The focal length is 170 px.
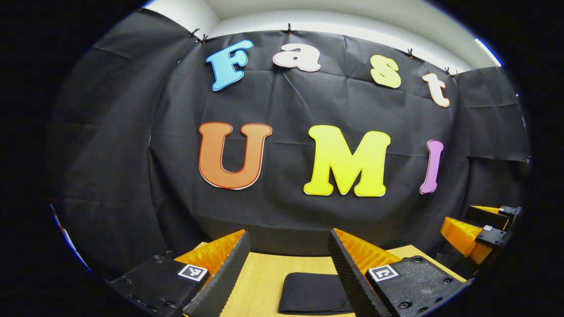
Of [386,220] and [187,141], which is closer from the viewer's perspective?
[386,220]

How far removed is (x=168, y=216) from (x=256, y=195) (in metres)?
0.478

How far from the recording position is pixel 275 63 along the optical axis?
0.599 m

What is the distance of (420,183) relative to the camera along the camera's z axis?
516 millimetres

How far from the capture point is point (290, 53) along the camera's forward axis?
0.592 metres

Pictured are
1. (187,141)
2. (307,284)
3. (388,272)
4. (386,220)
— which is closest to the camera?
(388,272)

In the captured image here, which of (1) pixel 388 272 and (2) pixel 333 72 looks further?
(2) pixel 333 72

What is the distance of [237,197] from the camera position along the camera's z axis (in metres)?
0.564

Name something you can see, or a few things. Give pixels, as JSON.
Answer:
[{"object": "light wooden table", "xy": [254, 296]}]

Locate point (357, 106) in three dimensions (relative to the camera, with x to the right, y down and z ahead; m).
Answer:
(0.284, -0.233, 0.556)

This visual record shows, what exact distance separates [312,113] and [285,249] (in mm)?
594

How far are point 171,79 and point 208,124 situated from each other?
1.360 feet

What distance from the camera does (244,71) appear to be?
2.026 feet

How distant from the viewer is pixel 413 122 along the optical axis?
52.1 centimetres

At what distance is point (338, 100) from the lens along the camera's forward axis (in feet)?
1.853

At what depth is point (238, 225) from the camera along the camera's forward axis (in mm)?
548

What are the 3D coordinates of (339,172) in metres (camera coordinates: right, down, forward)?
(0.197, 0.053, 0.539)

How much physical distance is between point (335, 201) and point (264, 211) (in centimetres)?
25.7
